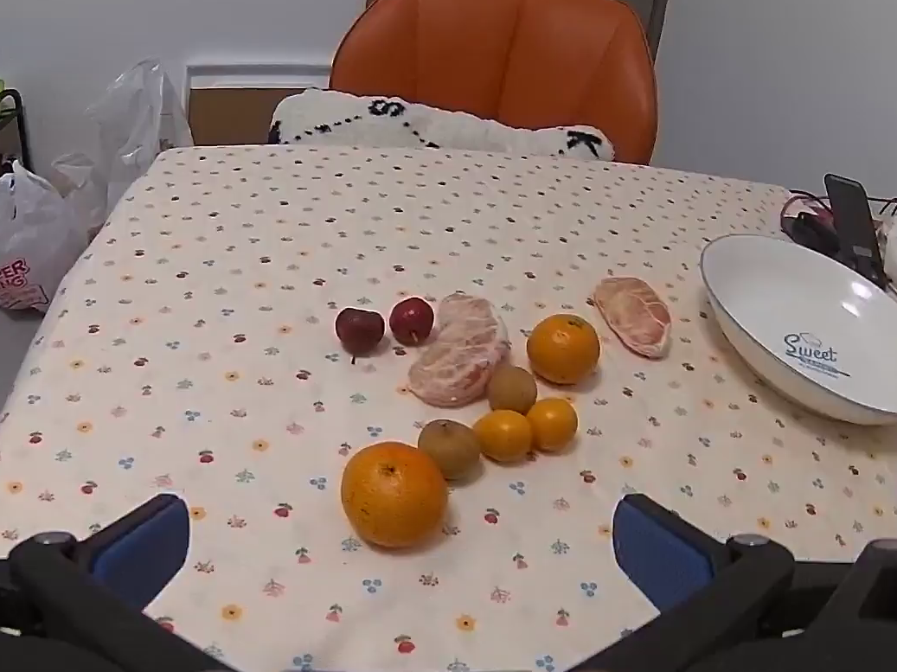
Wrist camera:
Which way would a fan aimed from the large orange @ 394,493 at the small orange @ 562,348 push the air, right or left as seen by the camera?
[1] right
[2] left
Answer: 1
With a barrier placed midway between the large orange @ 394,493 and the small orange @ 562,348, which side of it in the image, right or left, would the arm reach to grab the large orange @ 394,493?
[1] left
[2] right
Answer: 1
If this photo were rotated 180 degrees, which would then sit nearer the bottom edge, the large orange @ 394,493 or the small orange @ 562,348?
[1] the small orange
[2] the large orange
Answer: 1
